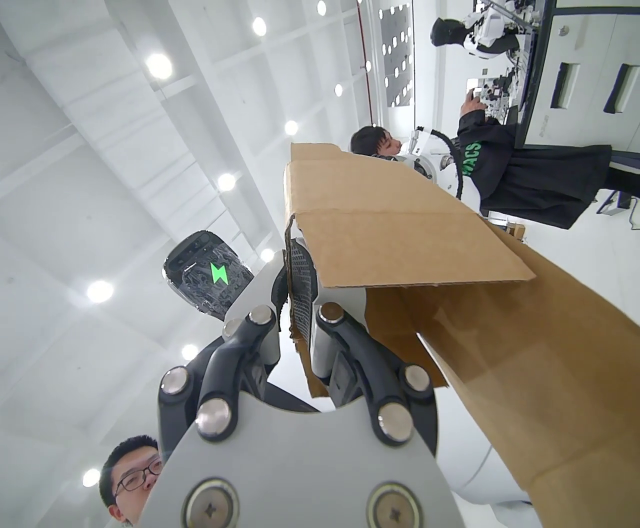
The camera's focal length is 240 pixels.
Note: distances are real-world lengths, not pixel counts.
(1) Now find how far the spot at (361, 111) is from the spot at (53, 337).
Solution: Estimated: 23.4 feet.
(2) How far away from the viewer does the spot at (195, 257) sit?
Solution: I'd estimate 1.7 feet.
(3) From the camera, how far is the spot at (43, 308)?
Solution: 7.2 feet.
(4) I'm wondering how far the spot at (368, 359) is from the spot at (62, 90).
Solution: approx 10.1 feet
